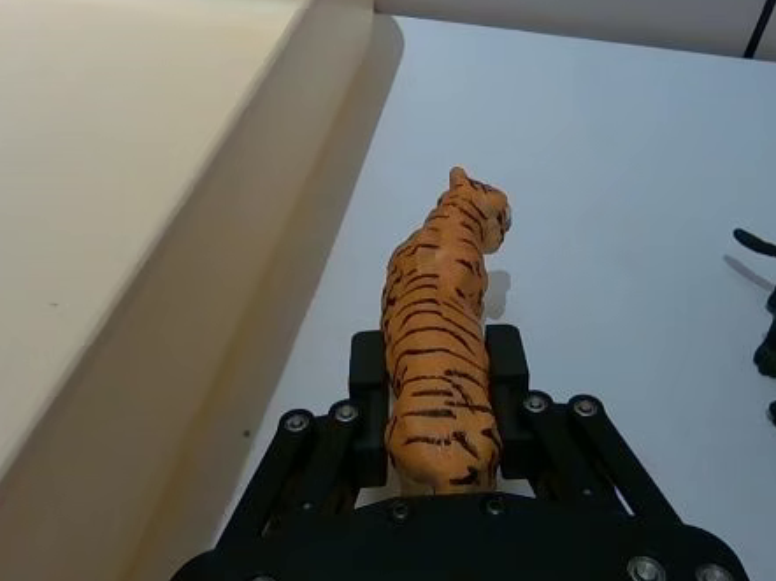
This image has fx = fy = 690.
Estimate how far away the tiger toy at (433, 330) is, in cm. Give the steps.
Real size ~ 2.4 cm
Edges: (381, 328), (483, 332)
Size in pixels = sqrt((483 - 381)**2 + (332 - 328)**2) = 102 px
Distance from the camera = focal length * real size / size in pixels = 690 * 2.4 / 102 = 16.2 cm
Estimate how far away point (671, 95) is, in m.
0.298
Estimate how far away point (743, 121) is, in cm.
28.8
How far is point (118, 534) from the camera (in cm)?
14.2
